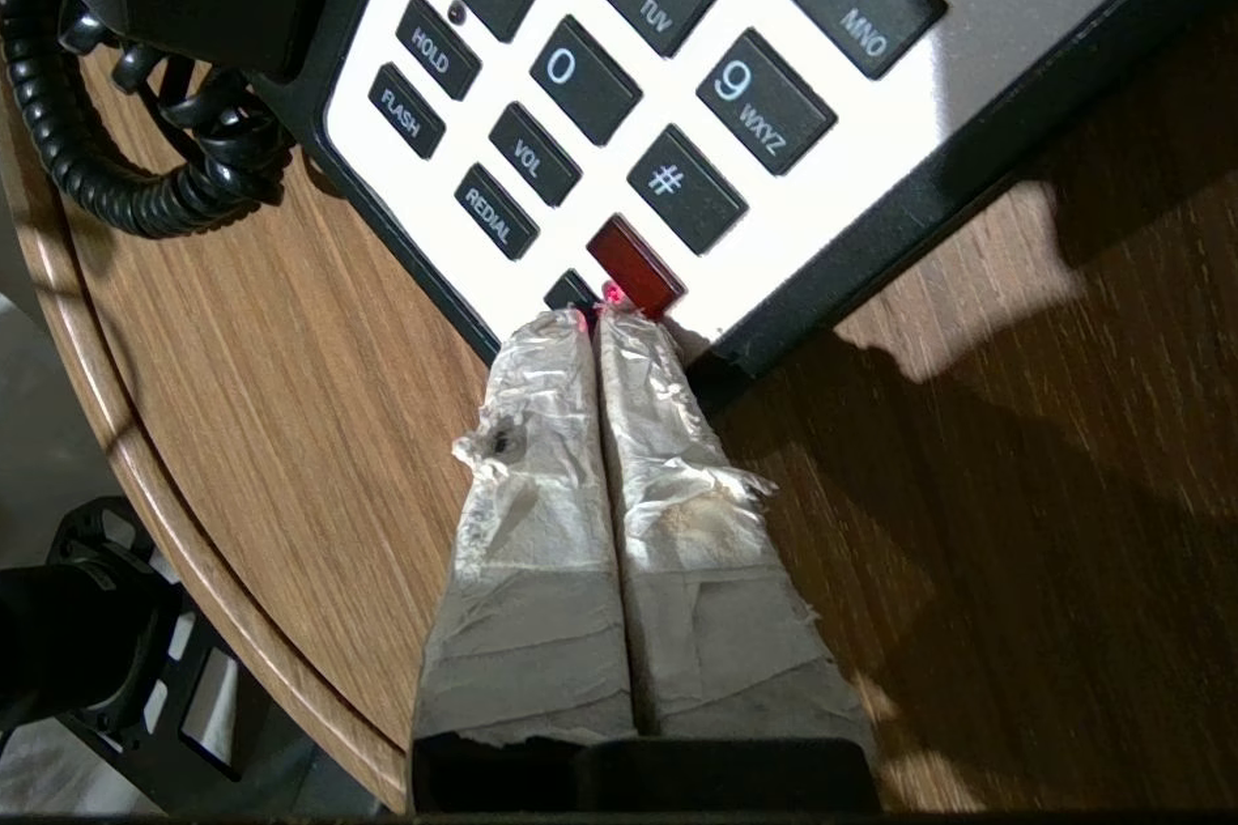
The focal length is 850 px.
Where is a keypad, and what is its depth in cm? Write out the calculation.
Location: (594, 85)
Edge pixels: (547, 42), (621, 121)
Apparent span = sqrt((621 - 547)^2 + (121 - 42)^2) = 108 px
True span ≈ 1.5 cm
Depth = focal length * true span / apparent span = 850 * 1.5 / 108 = 11.8 cm
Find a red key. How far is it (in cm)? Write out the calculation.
Location: (635, 267)
Edge pixels: (600, 229), (669, 306)
Apparent span = sqrt((669 - 600)^2 + (306 - 229)^2) = 103 px
True span ≈ 1.5 cm
Depth = focal length * true span / apparent span = 850 * 1.5 / 103 = 12.4 cm
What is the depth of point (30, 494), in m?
0.56
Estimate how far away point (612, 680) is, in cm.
7.2
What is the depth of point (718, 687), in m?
0.07
